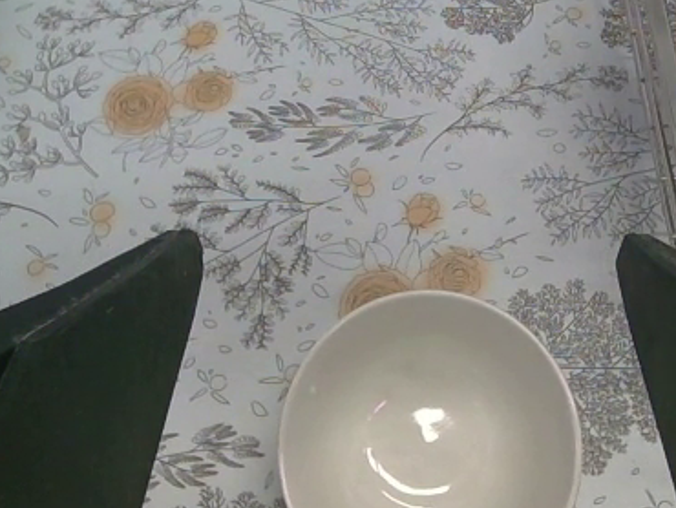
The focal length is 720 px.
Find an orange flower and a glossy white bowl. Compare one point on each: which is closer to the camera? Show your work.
Orange flower: pixel (139, 101), depth ~ 40.8 cm
Glossy white bowl: pixel (432, 426), depth ~ 33.4 cm
Depths: 33.4 < 40.8
Closer to the camera: glossy white bowl
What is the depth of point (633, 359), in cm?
34.7
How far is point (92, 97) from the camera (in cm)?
41.0
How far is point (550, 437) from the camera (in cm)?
28.8
